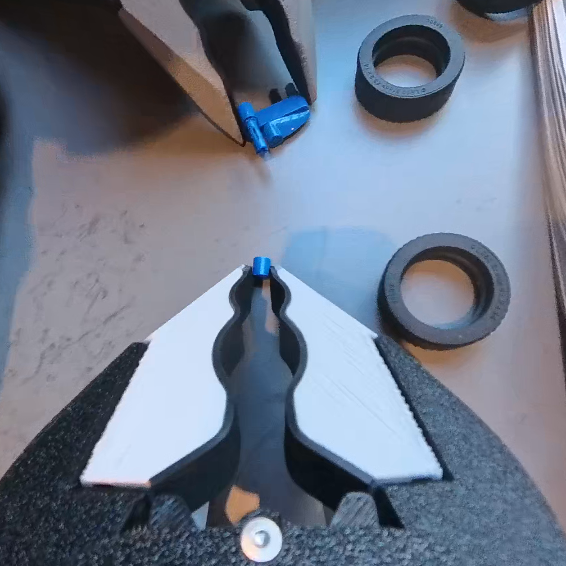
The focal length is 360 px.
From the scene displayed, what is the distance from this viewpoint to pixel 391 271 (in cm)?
13.6

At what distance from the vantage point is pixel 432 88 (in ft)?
0.509

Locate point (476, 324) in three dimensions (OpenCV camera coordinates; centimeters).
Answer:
(6.6, 1.5, 12.7)

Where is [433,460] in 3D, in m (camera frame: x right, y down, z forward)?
(0.028, 0.033, 0.066)

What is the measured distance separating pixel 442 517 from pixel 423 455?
1.1 cm

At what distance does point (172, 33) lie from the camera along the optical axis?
14.1cm

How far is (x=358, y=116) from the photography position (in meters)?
0.173

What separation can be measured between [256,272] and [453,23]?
14.9 centimetres

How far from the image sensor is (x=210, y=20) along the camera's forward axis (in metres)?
0.200

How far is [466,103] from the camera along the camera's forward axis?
168mm

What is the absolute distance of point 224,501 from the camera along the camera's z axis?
0.131m

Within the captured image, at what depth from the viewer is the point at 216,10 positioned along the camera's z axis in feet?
0.660

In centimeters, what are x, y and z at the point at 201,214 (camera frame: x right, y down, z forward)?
(-3.8, -3.0, 16.8)

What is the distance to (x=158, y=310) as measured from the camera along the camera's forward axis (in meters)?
0.157
